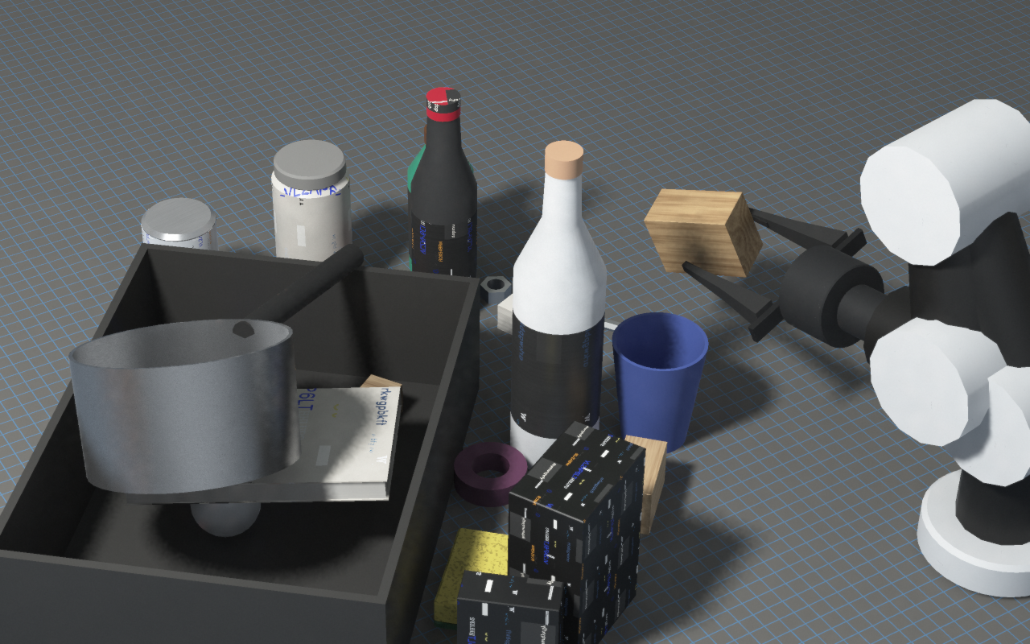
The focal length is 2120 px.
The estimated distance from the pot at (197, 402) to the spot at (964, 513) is 0.62 metres.
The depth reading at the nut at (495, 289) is 2.01 metres.
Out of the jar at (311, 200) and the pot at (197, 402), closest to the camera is the pot.
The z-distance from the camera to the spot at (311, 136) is 2.22 metres.
